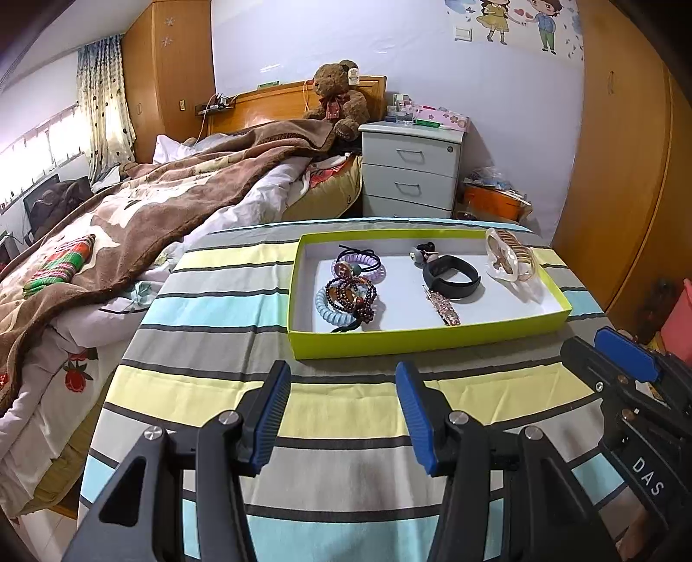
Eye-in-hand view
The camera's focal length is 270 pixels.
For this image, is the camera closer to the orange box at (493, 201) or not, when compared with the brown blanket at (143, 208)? No
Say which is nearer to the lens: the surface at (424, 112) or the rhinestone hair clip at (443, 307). The rhinestone hair clip at (443, 307)
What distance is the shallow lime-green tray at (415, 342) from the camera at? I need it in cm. 20.1 cm
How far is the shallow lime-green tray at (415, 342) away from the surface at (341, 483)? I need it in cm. 11.8 cm
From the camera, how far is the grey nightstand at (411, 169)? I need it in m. 0.922 m
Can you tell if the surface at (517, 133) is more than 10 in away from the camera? Yes
